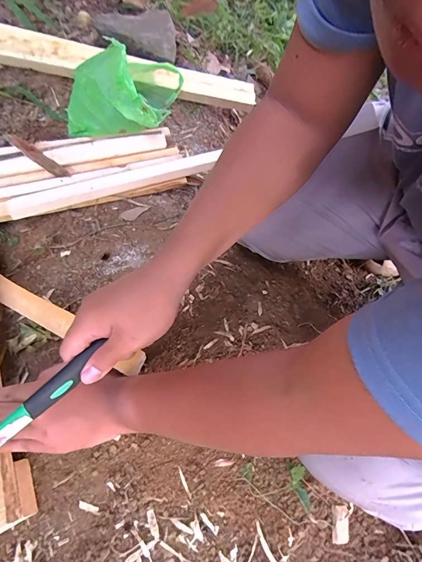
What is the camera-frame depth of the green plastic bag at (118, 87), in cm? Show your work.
Edge pixels: (72, 86), (182, 86)
Actual size across the line of sight ~ 20.9 cm
Size in the image = 182 - 72 = 110 px
Focal length ~ 320 px
Distance from the camera = focal length * actual size / size in the image = 320 * 20.9 / 110 = 60.8 cm
